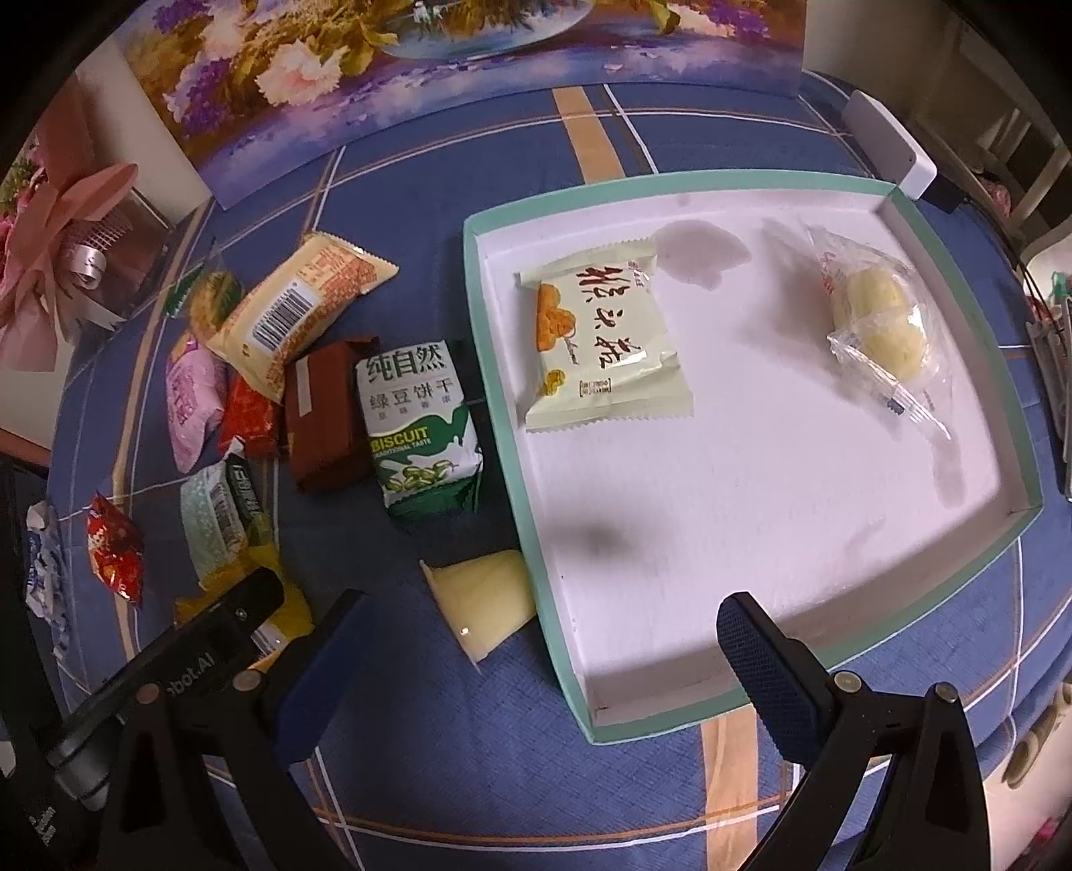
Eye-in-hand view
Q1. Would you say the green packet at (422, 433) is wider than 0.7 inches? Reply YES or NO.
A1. YES

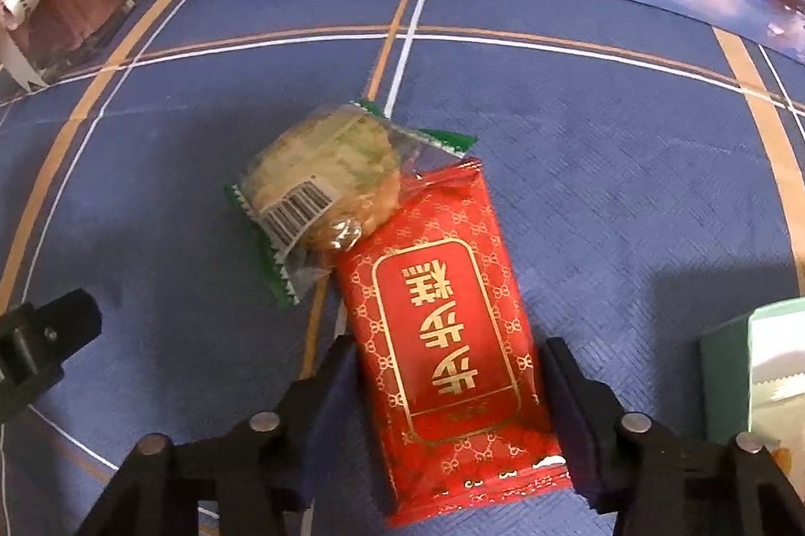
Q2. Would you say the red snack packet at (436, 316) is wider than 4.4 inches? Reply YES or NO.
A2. NO

